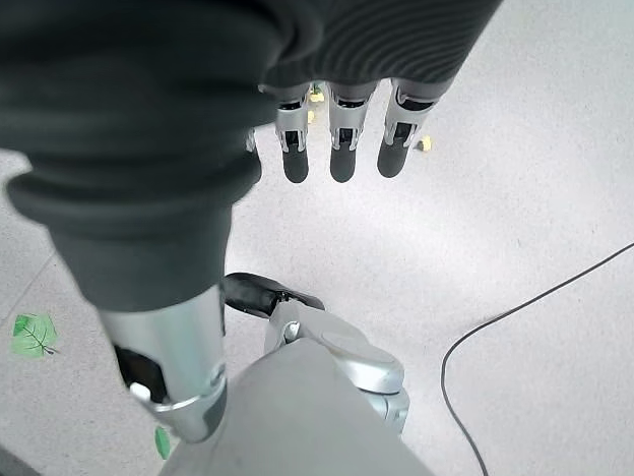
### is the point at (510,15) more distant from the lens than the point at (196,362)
yes

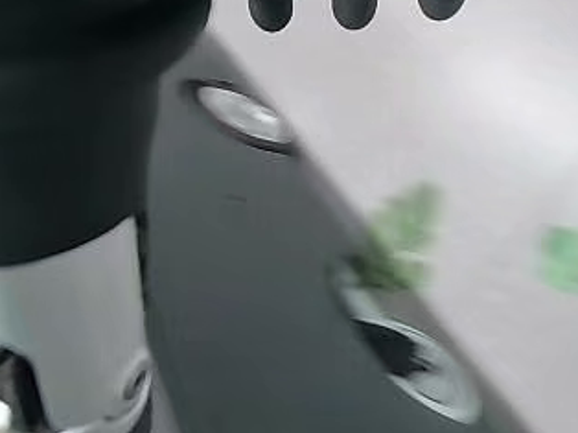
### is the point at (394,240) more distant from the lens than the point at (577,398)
yes

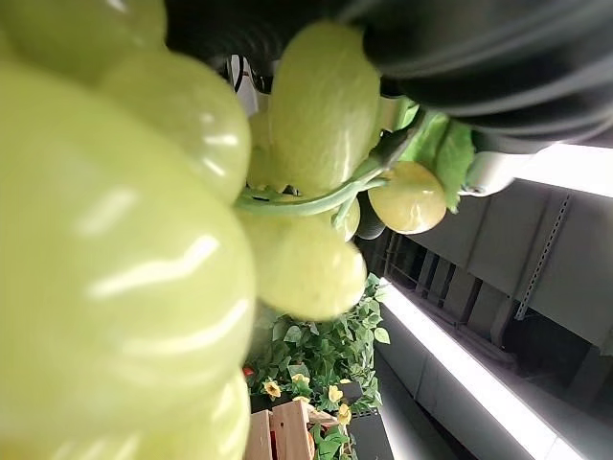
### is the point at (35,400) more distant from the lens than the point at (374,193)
no

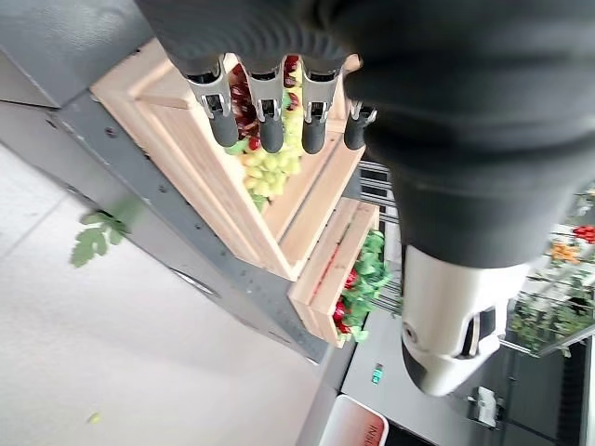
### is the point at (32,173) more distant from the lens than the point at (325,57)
yes

